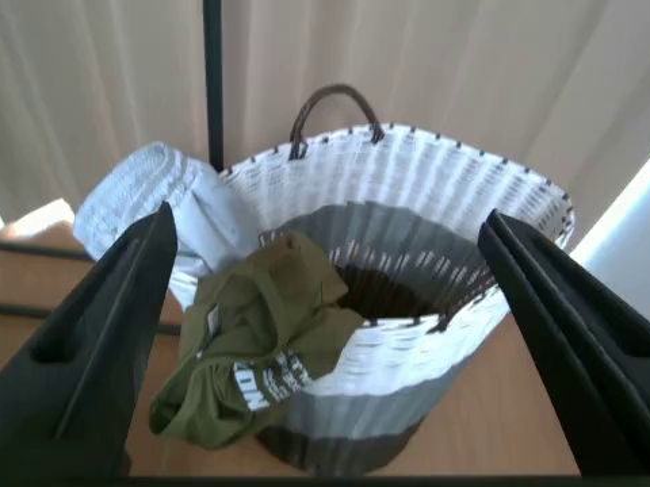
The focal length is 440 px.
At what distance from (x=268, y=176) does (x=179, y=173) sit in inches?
7.27

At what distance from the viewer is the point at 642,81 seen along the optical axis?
2.538 feet

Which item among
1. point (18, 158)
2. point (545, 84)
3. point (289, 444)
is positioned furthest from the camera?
point (18, 158)

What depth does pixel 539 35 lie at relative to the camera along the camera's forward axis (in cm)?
71.3

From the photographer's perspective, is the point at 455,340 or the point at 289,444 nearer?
the point at 455,340

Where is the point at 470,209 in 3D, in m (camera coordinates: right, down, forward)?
(0.232, -0.055, 0.721)

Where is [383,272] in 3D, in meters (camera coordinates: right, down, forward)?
(0.112, 0.056, 0.859)

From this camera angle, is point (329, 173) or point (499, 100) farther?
point (499, 100)

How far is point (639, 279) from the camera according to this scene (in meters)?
0.876

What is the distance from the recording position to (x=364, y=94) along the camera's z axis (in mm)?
784

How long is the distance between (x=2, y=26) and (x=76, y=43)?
11.4 cm

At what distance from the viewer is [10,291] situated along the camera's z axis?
0.883 m

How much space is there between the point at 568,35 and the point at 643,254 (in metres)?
0.447

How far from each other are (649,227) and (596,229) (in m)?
0.132

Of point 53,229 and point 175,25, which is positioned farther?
point 53,229

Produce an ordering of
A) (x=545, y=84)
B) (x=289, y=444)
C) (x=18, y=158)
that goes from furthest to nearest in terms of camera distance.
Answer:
(x=18, y=158), (x=545, y=84), (x=289, y=444)

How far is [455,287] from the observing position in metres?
0.795

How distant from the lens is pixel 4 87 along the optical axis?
792 mm

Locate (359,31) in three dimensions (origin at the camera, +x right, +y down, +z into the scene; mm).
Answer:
(54, -335, 701)

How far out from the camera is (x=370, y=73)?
75.7 centimetres

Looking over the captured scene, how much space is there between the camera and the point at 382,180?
0.728 metres

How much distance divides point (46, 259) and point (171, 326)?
0.352 m

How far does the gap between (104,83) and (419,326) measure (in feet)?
2.426
